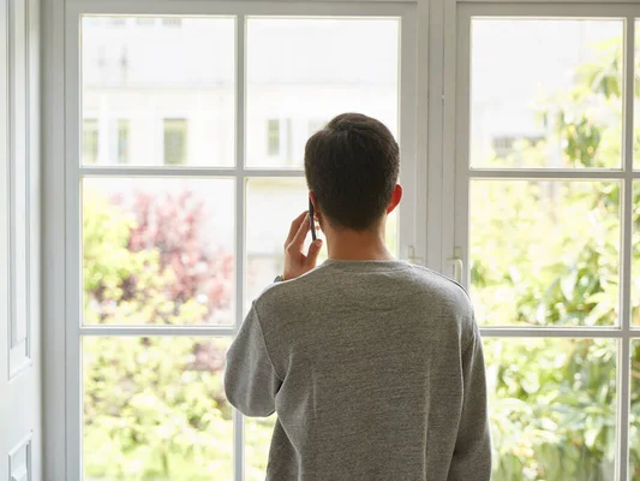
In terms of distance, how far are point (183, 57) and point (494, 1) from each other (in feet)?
2.55

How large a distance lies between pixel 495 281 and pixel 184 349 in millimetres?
794

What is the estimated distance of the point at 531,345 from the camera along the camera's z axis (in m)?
2.07

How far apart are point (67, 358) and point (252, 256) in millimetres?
522

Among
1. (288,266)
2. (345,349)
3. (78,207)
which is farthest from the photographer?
(78,207)

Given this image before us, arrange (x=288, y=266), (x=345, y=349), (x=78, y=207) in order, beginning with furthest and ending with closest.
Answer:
1. (x=78, y=207)
2. (x=288, y=266)
3. (x=345, y=349)

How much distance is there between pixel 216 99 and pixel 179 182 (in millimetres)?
225

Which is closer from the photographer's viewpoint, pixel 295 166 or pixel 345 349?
pixel 345 349

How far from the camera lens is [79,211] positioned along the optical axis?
2042 mm

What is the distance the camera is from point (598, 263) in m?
2.06

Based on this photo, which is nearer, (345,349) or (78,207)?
(345,349)

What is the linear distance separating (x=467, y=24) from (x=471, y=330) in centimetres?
100

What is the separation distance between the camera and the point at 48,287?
2.04 metres

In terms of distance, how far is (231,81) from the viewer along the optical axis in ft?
6.70

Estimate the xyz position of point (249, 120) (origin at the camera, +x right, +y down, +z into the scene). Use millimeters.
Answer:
(-175, -295, 2049)

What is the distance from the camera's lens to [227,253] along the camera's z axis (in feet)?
6.78

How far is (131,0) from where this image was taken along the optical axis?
2.02 metres

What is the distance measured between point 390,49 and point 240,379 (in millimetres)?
1031

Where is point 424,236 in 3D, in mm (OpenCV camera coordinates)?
(258, -10, 2040)

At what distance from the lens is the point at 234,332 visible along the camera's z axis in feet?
6.74

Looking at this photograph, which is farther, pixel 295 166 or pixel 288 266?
pixel 295 166

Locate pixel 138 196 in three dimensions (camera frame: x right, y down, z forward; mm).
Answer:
(-450, -109, 2063)

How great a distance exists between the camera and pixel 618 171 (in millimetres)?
2041
